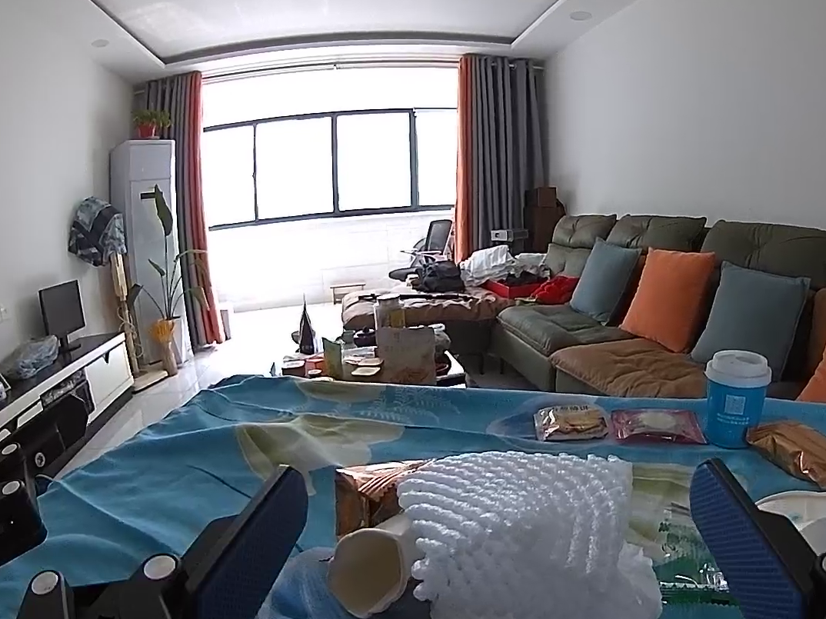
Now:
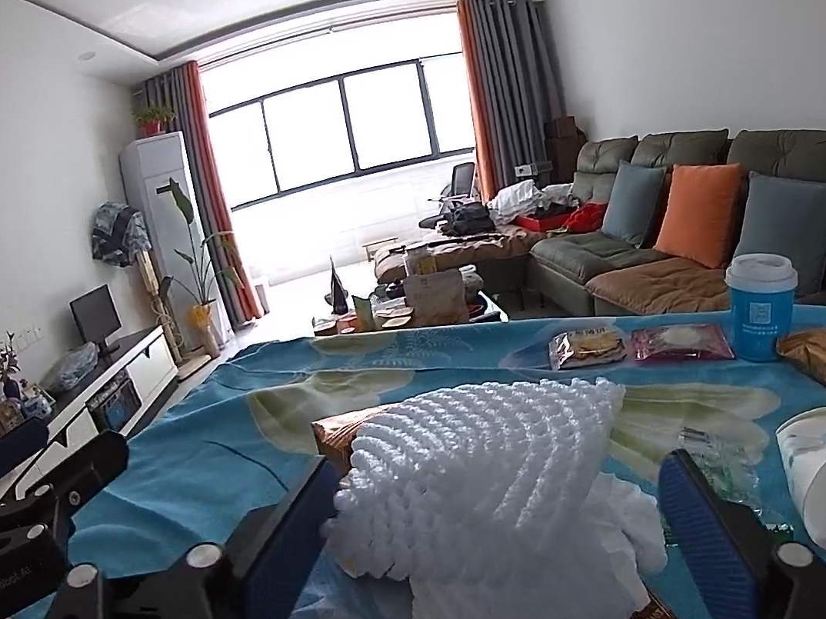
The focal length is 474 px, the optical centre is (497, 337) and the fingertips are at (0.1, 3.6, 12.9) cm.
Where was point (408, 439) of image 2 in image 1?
[481, 499]
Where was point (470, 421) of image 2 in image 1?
[522, 486]
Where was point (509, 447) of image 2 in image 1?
[561, 510]
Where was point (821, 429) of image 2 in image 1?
[787, 510]
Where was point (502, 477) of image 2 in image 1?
[562, 534]
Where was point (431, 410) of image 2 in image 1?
[479, 473]
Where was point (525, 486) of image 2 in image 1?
[583, 542]
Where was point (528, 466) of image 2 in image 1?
[580, 526]
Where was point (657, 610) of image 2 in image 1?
out of view
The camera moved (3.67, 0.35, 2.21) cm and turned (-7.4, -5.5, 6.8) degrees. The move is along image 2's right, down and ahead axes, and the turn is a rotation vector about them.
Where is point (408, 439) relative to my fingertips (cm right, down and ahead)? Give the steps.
Match in image 1: (481, 499)
Lens distortion: small
Without the rotation = (481, 499) rotated by (7.4, 5.5, -6.8) degrees = (541, 432)
Disparity in x = 541 - 408 = 133 px
Pixels from centre = 541 - 497 = 44 px
Depth = (focal length * move right - pixels from centre * move ahead) / disparity = (474 * 3.67 - 44 * 2.21) / 133 = (1739.58 - 97.24) / 133 = 1642.34 / 133 = 12.3 cm
Right of the camera = (x - centre x) * depth / focal length = (408 - 497) * 12.3 / 474 = -2.3 cm
Down from the camera = (y - centre y) * depth / focal length = (439 - 337) * 12.3 / 474 = 2.6 cm
Offset = (right, down, depth) - fingertips = (-2.3, 2.6, 12.3) - (0.1, 3.6, 12.9) = (-2.4, -1.0, -0.6) cm
Would closing now pinch that exact spot? maybe
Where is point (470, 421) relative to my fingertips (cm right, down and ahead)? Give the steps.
Match in image 1: (522, 486)
Lens distortion: small
Without the rotation = (522, 486) rotated by (7.4, 5.5, -6.8) degrees = (580, 416)
Disparity in x = 580 - 470 = 110 px
Pixels from centre = 580 - 497 = 83 px
Depth = (focal length * move right - pixels from centre * move ahead) / disparity = (474 * 3.67 - 83 * 2.21) / 110 = (1739.58 - 183.43) / 110 = 1556.15 / 110 = 14.1 cm
Right of the camera = (x - centre x) * depth / focal length = (470 - 497) * 14.1 / 474 = -0.8 cm
Down from the camera = (y - centre y) * depth / focal length = (421 - 337) * 14.1 / 474 = 2.5 cm
Offset = (right, down, depth) - fingertips = (-0.8, 2.5, 14.1) - (0.1, 3.6, 12.9) = (-0.9, -1.1, 1.2) cm
Would closing now pinch that exact spot? no
